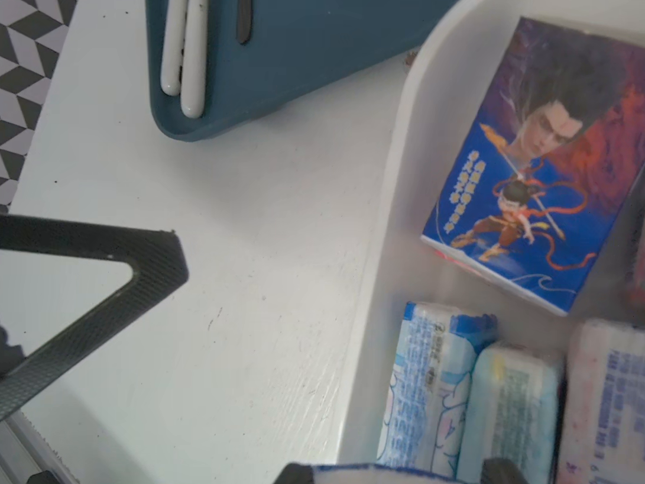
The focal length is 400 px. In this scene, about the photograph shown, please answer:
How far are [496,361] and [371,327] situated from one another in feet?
0.139

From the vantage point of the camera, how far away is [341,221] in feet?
0.700

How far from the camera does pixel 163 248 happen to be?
13.4cm

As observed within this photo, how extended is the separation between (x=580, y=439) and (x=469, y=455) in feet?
0.105

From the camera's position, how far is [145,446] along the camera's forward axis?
268 mm

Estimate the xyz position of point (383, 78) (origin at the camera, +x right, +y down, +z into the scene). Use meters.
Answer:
(0.034, -0.081, 0.209)

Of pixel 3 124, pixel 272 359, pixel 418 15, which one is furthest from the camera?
pixel 3 124

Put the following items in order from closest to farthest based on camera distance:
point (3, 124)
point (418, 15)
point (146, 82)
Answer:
point (418, 15) < point (146, 82) < point (3, 124)

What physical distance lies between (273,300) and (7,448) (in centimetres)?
27.3

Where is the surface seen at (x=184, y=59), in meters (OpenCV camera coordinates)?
(-0.089, -0.111, 0.270)

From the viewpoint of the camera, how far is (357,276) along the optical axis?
205 mm

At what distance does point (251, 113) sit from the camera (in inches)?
9.76

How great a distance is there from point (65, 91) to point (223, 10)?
0.205 m

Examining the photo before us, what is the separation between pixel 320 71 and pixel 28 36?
341 mm

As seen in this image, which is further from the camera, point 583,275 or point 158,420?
point 158,420

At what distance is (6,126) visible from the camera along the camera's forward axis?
16.53 inches

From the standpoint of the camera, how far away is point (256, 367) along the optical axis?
232 mm

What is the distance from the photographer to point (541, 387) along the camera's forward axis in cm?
11.1

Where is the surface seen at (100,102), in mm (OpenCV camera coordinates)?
(-184, -109, 353)

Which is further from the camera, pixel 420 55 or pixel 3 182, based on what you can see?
pixel 3 182

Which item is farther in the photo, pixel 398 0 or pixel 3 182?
pixel 3 182

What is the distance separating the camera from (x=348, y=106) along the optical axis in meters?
0.218

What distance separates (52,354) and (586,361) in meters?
0.154
